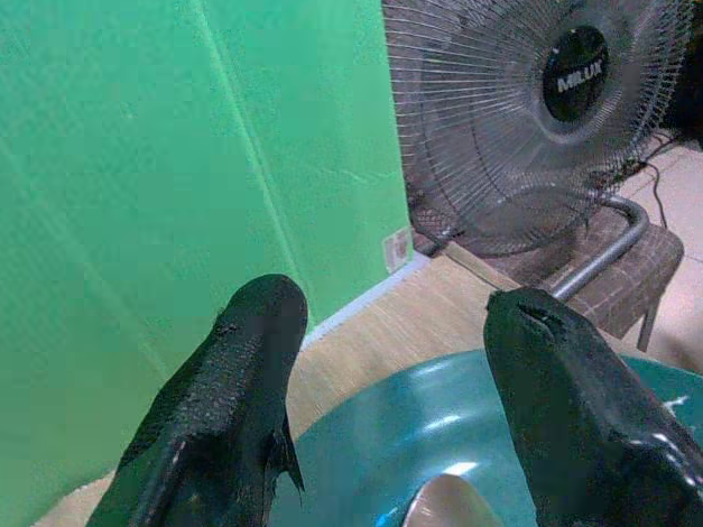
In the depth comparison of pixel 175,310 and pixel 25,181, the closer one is pixel 25,181.
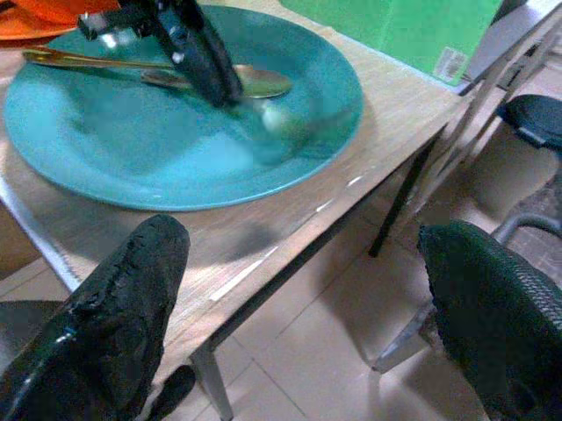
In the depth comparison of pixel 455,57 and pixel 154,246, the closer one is pixel 154,246.
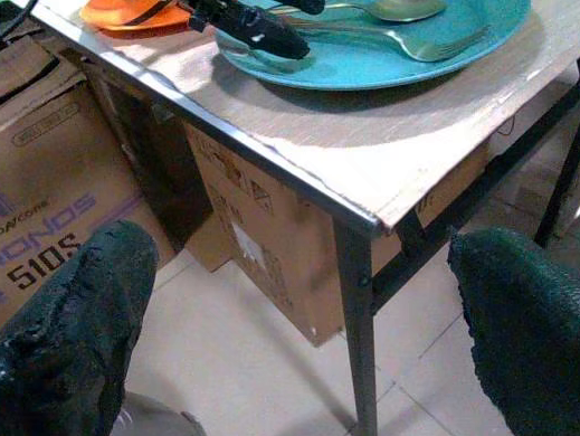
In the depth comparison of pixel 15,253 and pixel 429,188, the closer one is pixel 429,188.
